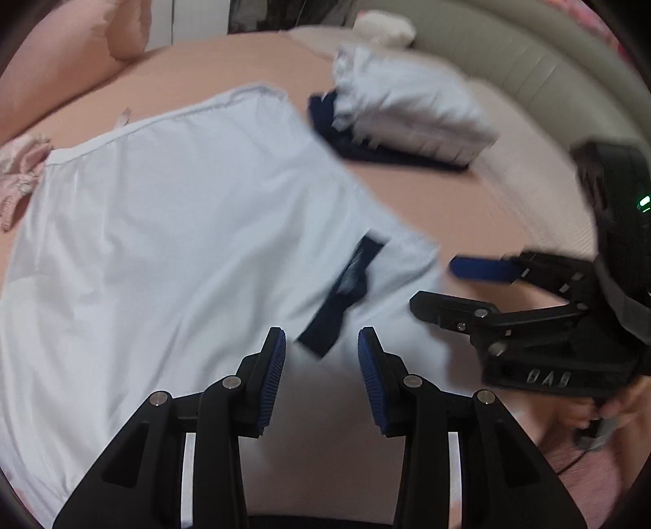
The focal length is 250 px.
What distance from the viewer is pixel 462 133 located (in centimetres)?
21.7

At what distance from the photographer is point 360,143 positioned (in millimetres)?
245

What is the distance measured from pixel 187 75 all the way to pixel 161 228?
1.401ft

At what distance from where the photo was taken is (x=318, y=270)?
6.97 inches

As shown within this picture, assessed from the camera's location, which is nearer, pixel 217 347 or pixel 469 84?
pixel 217 347

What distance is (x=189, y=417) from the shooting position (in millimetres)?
64

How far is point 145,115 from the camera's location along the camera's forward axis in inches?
9.88

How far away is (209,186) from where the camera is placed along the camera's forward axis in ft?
0.654

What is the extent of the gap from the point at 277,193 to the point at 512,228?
303 mm

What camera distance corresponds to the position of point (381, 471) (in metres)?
0.114

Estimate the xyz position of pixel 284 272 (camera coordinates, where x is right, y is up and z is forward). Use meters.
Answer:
(-0.024, -0.001, 0.173)

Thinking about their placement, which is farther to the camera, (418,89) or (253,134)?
(253,134)

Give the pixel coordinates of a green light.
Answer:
[644, 202]

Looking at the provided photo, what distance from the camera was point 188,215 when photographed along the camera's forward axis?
0.181 meters

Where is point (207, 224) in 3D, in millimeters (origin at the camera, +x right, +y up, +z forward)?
(-87, 37, 180)

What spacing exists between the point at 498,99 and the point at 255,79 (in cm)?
60.3

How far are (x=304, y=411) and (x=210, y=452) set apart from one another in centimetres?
9.0
